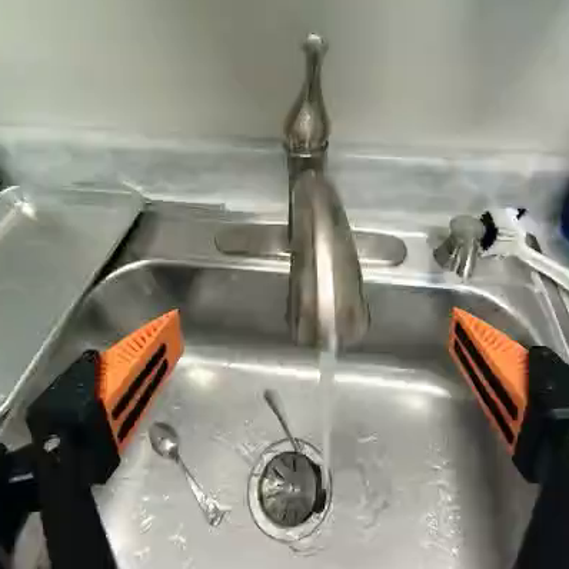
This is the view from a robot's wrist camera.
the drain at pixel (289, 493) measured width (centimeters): 10.9
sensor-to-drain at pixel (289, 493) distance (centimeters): 46.3
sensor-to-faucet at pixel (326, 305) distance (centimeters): 19.8
